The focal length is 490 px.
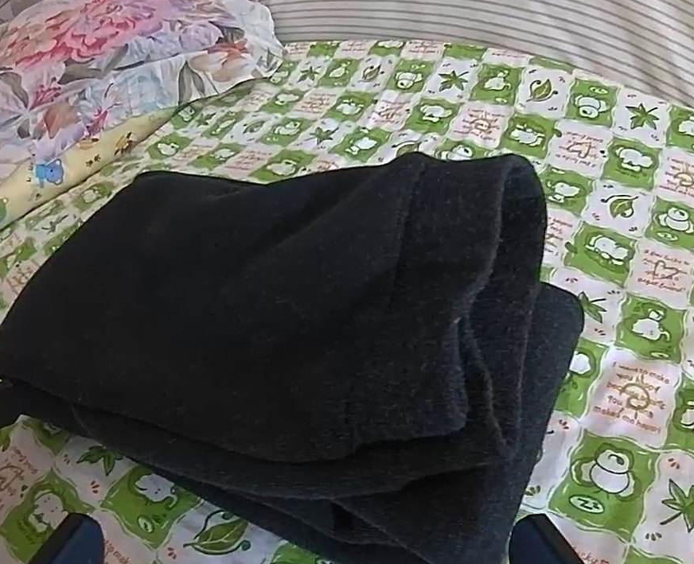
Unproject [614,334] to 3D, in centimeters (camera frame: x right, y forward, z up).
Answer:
(13.5, 22.0, -2.1)

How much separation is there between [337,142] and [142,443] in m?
0.294

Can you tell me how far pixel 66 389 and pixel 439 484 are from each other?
0.462ft

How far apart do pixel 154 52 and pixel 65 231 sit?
0.689 ft

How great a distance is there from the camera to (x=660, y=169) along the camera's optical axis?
0.295m

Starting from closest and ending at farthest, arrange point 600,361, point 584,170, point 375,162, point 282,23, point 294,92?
point 600,361 → point 584,170 → point 375,162 → point 294,92 → point 282,23

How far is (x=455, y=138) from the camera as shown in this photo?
1.176 ft

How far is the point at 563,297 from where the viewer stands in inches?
6.96

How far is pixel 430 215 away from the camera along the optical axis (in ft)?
0.475

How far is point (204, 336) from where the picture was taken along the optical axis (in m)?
0.160

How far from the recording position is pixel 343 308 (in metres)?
0.147

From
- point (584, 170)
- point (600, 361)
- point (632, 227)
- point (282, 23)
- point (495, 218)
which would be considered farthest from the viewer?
point (282, 23)

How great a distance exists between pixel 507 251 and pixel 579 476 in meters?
0.095

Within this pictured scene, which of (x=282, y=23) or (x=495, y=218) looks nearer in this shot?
(x=495, y=218)

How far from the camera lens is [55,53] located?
1.296 feet

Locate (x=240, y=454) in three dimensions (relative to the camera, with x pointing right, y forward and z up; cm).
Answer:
(-3.2, 13.8, -5.1)

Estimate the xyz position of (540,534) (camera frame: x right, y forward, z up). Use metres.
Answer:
(0.044, 0.091, -0.053)

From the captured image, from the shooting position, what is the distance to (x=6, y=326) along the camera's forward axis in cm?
19.3

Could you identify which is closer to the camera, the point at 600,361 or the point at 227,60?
the point at 600,361

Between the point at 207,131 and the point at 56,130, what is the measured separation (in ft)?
0.505

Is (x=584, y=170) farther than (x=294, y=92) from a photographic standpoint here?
No

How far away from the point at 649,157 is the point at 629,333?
0.535 ft

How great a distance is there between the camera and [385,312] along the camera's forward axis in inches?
5.47
